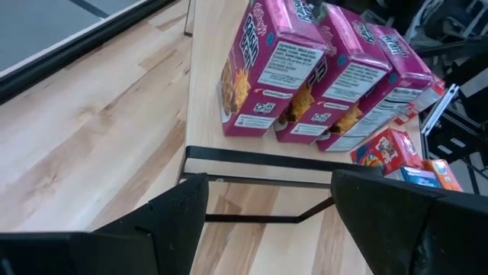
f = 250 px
**How far is the pink box at (x=353, y=66) from the fingertips, broken down into sideways, up-down and forward-back?**
right: 7.0 cm / up: 4.4 cm / forward: 9.7 cm

**Relative to where the hand is now, is the red box at (x=389, y=153) left or right?**
right

**On the wrist camera, does the arm need to shift up or down to be pointed dead at the magenta-pink rectangular cardboard cereal box at (x=277, y=50)?**
up

**Sideways move to line up with the orange box at (x=435, y=165), please.**
right: 30.4 cm

**Can you tell how far the orange box at (x=435, y=165) is from the camera?**
around 40.7 cm

**Sideways, where's the magenta-pink rectangular cardboard cereal box at (x=277, y=50) compared to the fingertips?**
right: 1.1 cm

**Does the blue box at (x=419, y=176) appear on the left or right relative to the tool tip?**
right

